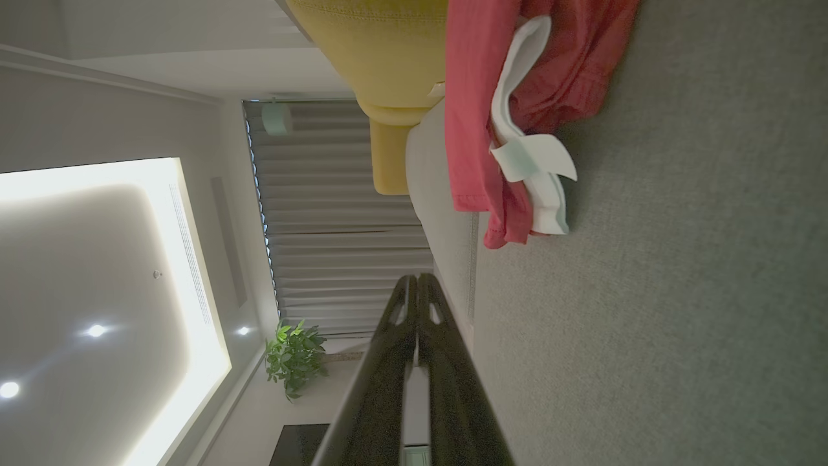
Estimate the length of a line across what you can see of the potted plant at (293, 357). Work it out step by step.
Actual span ≈ 74.2 cm
Opposite edges: (268, 377), (321, 336)
Span in pixels = sqrt((321 - 268)^2 + (377 - 336)^2) = 67 px
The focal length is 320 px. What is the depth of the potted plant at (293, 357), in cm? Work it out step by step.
Distance from the camera = focal length * actual span / span in pixels = 320 * 74.2 / 67 = 354.4 cm
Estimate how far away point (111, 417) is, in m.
2.243
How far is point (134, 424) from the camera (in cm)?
244.8
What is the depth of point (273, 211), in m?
3.854
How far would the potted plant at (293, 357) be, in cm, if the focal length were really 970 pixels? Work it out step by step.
Distance from the camera = focal length * actual span / span in pixels = 970 * 74.2 / 67 = 1074.2 cm
